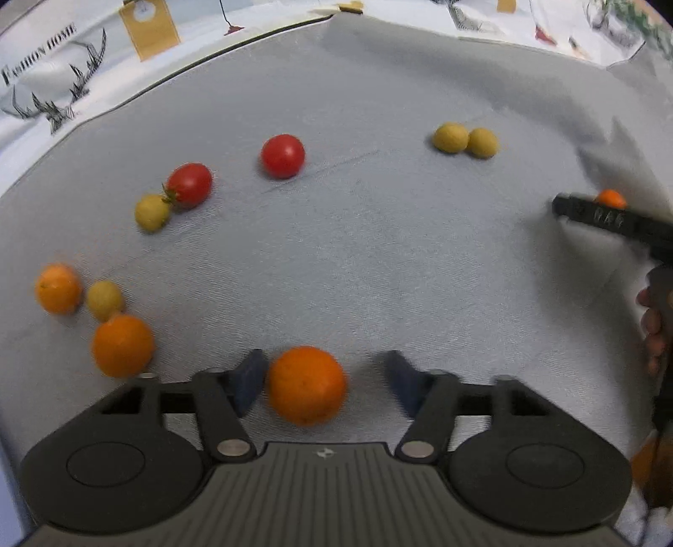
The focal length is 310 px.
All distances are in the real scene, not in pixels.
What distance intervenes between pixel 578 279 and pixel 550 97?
196 millimetres

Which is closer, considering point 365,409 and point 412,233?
point 365,409

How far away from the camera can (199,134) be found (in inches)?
8.74

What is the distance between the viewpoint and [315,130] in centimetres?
22.0

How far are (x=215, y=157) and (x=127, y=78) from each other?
0.777 ft

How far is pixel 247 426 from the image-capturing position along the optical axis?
0.470 feet

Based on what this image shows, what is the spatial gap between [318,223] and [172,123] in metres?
0.175

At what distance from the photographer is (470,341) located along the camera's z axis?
159 mm

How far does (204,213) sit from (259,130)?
83mm

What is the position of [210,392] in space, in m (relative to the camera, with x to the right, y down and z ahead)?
(-0.035, 0.033, 0.084)

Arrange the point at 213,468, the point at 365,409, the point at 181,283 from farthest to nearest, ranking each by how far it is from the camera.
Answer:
1. the point at 181,283
2. the point at 365,409
3. the point at 213,468

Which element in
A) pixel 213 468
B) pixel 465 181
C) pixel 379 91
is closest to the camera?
pixel 213 468

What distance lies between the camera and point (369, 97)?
23.6 centimetres

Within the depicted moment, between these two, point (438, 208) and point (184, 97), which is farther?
point (184, 97)

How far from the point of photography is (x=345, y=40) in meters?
0.262

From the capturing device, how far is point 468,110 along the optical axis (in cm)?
23.5

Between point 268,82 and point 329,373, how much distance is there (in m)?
0.256

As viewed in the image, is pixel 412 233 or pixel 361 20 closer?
pixel 412 233

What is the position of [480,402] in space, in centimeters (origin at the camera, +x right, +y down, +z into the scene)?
(4.7, 3.7, 8.3)

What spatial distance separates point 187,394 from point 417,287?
0.132 metres

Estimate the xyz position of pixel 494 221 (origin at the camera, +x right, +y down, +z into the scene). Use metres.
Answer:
(0.113, -0.041, 0.190)

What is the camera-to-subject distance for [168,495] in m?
0.042

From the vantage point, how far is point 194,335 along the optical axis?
0.531 feet
